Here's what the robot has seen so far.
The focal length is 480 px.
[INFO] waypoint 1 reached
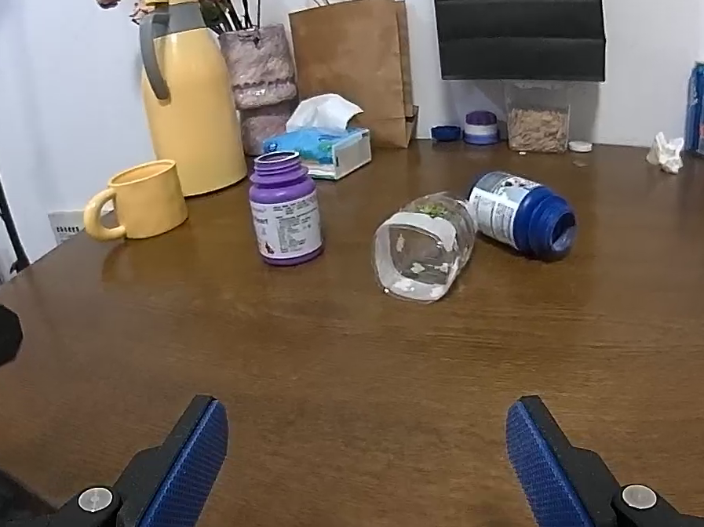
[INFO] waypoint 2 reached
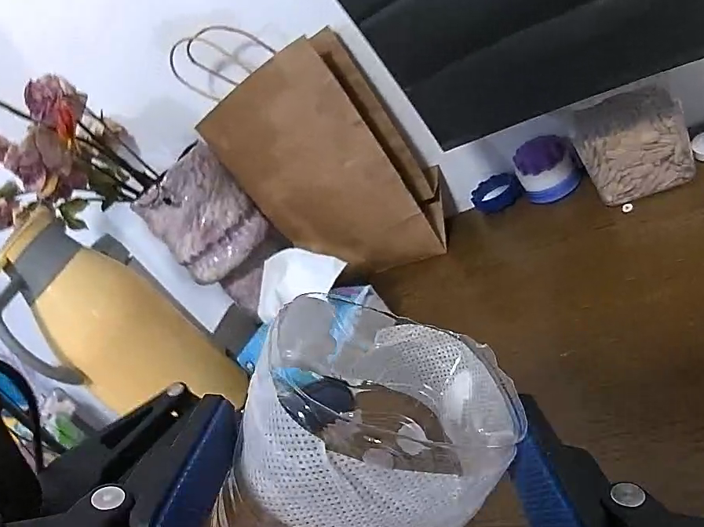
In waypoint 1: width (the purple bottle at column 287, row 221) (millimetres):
63
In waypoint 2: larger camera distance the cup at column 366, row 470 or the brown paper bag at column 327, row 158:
brown paper bag
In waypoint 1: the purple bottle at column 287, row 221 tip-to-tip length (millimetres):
105
